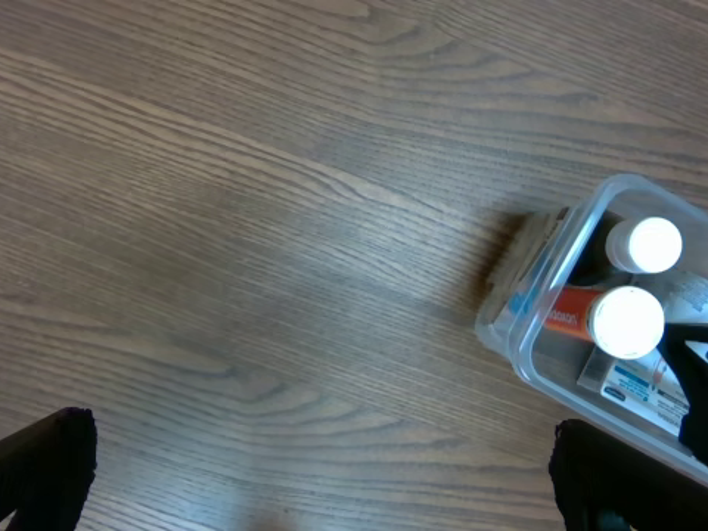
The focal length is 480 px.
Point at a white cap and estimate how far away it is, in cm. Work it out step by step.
Pixel: (626, 314)
Endpoints: (589, 323), (664, 323)
Size in pixels = 664 - 589 = 75 px
Real size ≈ 3.5 cm
Depth = focal length × real size / size in pixels = 480 × 3.5 / 75 = 22.4 cm
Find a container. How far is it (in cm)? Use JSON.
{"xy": [547, 354], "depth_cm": 36.5}
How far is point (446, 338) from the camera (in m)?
0.360
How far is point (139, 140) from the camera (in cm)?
34.3
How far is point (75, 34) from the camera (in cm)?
33.9
